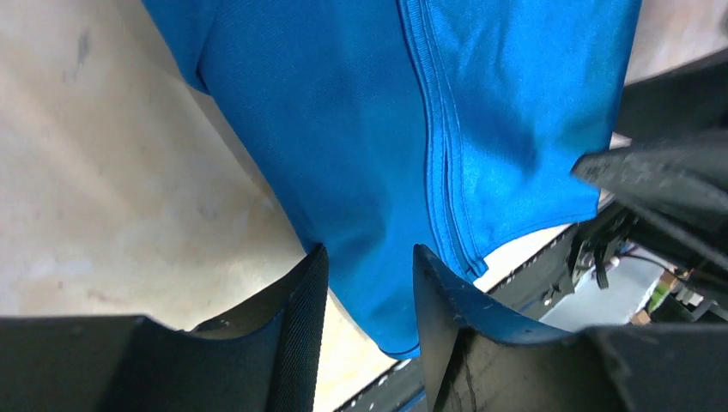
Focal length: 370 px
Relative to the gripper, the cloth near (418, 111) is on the right.
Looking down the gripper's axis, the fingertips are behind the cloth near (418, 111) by 1.5 in.
